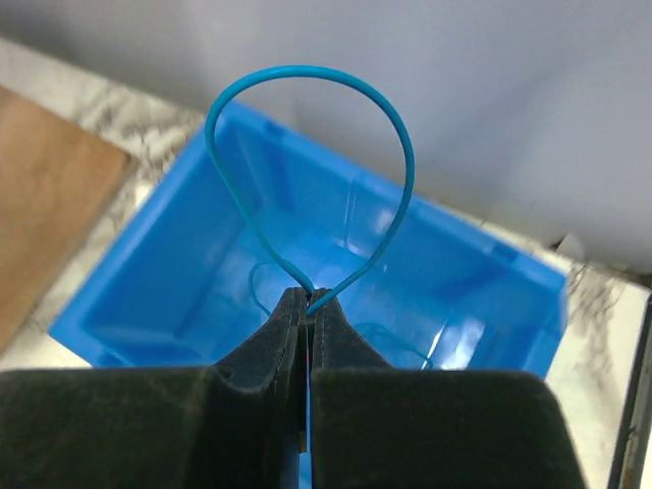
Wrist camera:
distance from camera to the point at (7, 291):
11.5 inches
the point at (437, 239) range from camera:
8.5 inches
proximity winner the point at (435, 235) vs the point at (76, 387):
The point at (76, 387)
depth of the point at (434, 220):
8.0 inches
